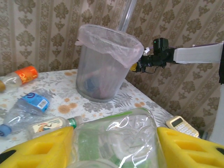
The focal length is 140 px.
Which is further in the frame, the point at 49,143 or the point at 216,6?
the point at 216,6

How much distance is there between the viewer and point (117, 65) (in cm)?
50.6

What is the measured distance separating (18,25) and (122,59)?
421 millimetres

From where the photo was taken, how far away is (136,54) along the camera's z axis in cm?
50.8

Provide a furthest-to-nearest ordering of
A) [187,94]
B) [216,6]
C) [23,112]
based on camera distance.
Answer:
[187,94]
[216,6]
[23,112]

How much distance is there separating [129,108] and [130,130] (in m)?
0.574

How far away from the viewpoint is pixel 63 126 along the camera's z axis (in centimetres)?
40.0

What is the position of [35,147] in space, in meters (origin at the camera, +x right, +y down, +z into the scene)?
(-0.038, 0.031, 0.066)

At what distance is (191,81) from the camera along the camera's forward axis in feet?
2.308

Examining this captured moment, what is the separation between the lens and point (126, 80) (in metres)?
0.893

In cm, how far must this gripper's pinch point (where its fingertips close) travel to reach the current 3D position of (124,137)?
0.6

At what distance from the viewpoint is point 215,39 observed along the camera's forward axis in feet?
1.995

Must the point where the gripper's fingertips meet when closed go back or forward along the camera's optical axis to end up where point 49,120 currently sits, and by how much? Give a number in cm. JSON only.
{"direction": "forward", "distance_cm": 30.1}

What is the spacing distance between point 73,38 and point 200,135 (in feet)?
2.704

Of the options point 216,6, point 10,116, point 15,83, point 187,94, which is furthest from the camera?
point 187,94

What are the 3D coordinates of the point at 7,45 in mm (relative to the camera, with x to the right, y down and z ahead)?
(-416, -153, 531)

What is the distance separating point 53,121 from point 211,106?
0.710 m

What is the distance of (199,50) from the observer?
1.545 feet

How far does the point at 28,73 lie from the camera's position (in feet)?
1.816

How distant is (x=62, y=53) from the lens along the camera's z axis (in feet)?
2.377

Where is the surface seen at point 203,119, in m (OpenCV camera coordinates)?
(0.466, 0.181, 0.699)

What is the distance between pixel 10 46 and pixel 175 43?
30.34 inches

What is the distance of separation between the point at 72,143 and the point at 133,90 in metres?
0.764

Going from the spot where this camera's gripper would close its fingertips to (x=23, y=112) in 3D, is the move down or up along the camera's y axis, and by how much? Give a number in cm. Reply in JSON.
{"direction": "down", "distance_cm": 5.4}

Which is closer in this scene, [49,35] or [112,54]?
[112,54]

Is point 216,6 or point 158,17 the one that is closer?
point 216,6

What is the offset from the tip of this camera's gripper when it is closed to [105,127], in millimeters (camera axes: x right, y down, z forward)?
(-7, -3, 5)
